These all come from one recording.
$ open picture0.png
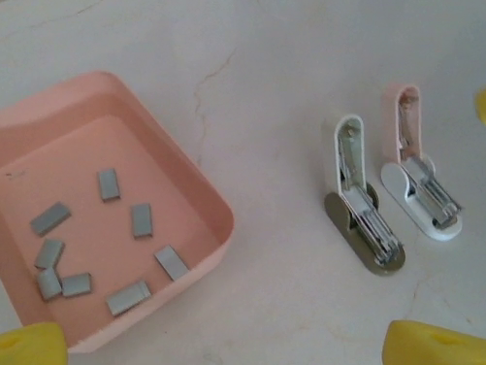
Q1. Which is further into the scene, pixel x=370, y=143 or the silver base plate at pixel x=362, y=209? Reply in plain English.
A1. Pixel x=370, y=143 is farther.

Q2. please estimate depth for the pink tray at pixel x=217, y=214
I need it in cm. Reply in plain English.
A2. 25.3 cm, roughly.

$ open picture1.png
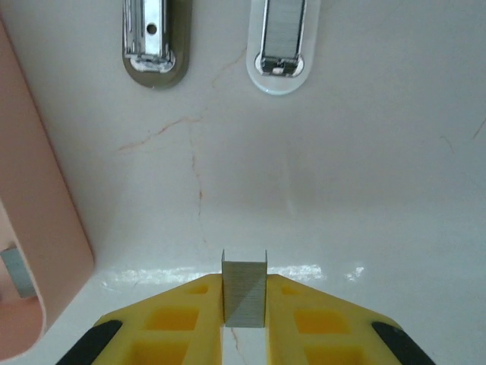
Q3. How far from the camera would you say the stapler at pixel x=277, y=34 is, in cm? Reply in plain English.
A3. About 11.1 cm.

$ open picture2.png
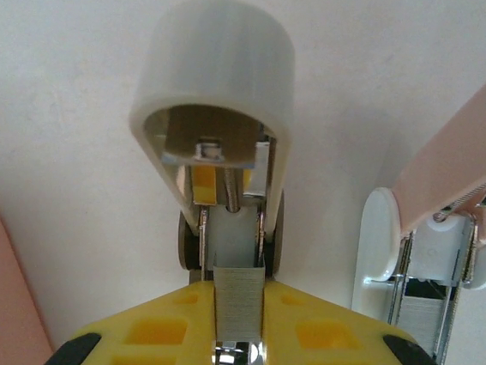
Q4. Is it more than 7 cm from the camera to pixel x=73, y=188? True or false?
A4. True

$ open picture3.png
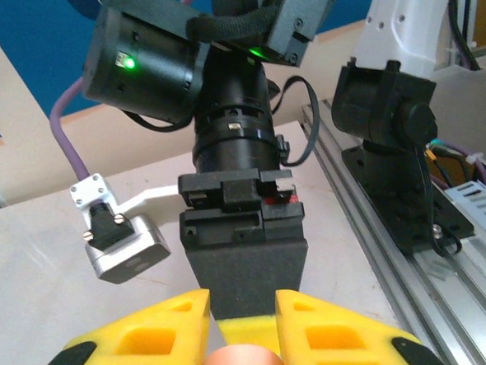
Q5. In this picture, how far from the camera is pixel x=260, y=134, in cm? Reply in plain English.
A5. It's 20.3 cm away.

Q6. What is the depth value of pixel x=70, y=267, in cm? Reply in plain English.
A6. 44.4 cm.

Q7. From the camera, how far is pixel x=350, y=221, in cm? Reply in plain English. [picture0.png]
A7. Estimated at 26.3 cm.

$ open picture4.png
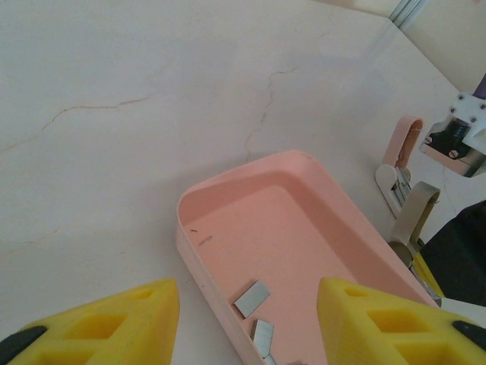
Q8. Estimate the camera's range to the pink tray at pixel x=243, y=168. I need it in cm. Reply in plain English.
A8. Estimated at 21.9 cm.

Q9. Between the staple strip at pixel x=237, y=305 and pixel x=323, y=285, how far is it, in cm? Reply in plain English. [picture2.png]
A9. Best guess: 3.7 cm.

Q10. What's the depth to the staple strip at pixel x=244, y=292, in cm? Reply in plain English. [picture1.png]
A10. Roughly 8.5 cm from the viewpoint.

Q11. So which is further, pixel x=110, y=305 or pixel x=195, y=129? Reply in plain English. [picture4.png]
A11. Pixel x=195, y=129, it's more distant.

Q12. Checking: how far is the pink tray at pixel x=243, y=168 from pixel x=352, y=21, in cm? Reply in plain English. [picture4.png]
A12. approx 54.4 cm

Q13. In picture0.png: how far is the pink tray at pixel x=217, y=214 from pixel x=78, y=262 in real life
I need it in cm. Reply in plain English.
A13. The distance is about 10.0 cm.

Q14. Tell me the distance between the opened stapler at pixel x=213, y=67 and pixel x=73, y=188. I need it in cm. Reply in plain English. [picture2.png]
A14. Straight line: 9.1 cm.

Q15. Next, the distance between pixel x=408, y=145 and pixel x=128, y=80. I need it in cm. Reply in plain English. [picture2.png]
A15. Estimated: 9.2 cm.

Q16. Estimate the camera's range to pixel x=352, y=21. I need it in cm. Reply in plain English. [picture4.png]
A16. The depth is 60.2 cm.

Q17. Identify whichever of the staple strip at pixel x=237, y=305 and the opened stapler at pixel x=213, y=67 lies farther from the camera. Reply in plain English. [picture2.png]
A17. the staple strip

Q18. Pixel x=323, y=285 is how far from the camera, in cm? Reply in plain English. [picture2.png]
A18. Close to 11.3 cm.

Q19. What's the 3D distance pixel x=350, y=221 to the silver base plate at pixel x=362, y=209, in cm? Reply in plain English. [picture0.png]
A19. Looks like 1.1 cm.

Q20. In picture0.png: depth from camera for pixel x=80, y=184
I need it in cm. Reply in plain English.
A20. Depth: 28.2 cm.

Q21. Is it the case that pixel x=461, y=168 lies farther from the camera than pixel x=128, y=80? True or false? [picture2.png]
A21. False

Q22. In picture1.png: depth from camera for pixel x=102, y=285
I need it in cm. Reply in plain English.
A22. Looks like 15.6 cm.

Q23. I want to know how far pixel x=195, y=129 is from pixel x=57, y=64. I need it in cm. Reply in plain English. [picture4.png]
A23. I get 13.2 cm.

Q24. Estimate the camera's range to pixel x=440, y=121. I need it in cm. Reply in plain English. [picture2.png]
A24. About 10.4 cm from the camera.

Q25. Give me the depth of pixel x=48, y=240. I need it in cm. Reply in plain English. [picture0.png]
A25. That's 25.1 cm.

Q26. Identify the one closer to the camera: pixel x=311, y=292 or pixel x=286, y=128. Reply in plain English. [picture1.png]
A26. Pixel x=311, y=292 is closest.

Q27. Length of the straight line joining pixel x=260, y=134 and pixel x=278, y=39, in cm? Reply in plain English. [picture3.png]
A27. Just about 5.6 cm.

